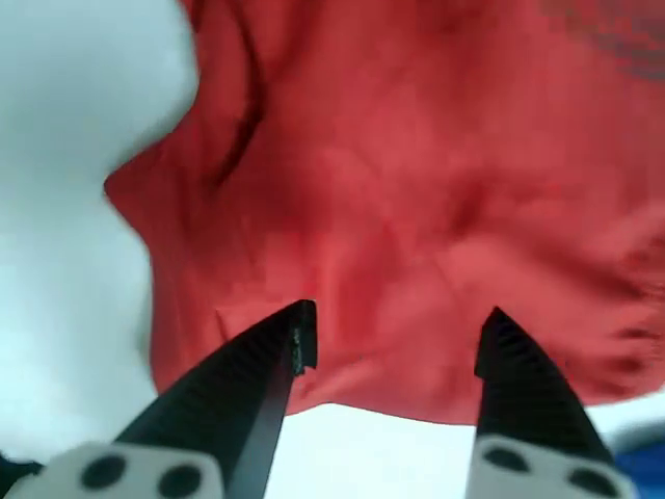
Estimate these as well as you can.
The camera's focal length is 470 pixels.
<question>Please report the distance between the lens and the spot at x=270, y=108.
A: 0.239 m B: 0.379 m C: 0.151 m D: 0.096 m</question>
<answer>C</answer>
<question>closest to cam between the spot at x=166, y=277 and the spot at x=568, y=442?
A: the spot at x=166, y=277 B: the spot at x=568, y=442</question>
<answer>B</answer>
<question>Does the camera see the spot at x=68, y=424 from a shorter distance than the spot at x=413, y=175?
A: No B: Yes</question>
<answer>A</answer>
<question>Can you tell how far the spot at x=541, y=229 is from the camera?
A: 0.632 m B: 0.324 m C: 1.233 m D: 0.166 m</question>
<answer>D</answer>
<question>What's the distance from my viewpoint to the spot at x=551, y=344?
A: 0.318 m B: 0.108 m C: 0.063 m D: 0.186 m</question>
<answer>D</answer>
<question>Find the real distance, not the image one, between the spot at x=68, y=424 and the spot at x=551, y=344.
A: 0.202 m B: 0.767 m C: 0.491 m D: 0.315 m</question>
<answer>A</answer>
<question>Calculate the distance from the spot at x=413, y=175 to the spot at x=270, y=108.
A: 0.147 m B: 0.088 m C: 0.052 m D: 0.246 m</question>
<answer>C</answer>
